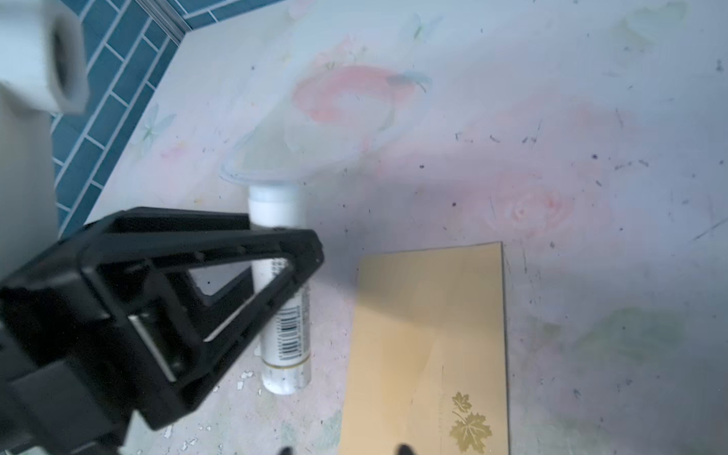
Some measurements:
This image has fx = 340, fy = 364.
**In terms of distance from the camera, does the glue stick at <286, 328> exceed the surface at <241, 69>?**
no

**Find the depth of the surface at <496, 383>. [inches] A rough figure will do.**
That's 8 inches.

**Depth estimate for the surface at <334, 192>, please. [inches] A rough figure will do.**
The surface at <334, 192> sits about 14 inches away.

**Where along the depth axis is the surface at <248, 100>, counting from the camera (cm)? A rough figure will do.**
About 49 centimeters.

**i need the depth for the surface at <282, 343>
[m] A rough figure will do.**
Maybe 0.15 meters.

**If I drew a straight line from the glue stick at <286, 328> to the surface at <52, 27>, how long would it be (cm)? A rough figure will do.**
Close to 13 centimeters.

